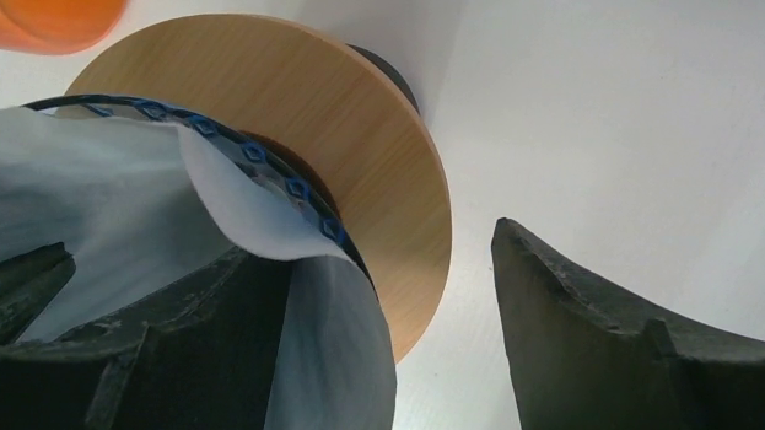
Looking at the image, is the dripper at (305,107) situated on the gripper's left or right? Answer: Left
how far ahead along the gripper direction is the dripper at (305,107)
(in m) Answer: 0.020 metres
